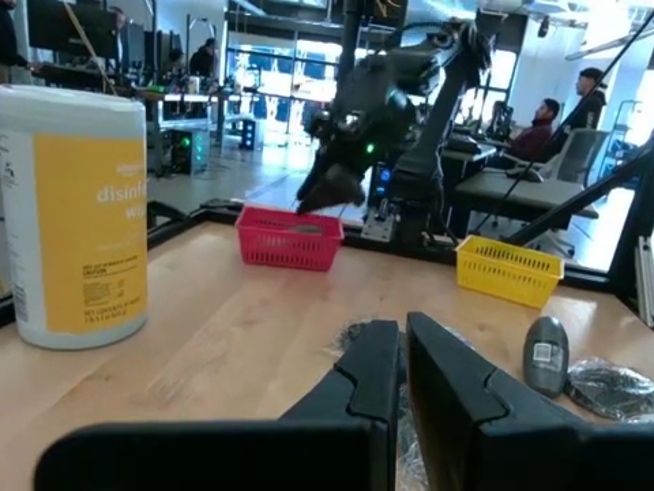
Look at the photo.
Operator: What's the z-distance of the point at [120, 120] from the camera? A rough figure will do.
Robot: 0.36 metres.
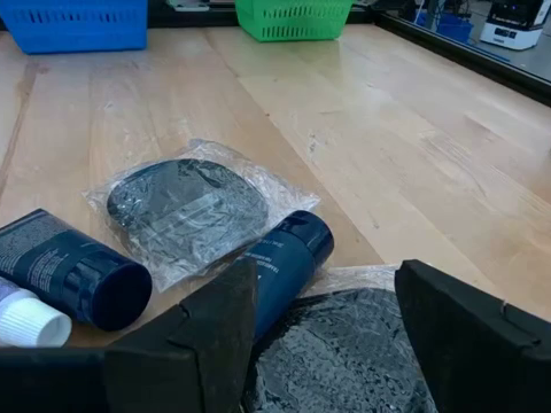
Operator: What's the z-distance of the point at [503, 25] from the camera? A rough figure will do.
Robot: 3.51 metres.
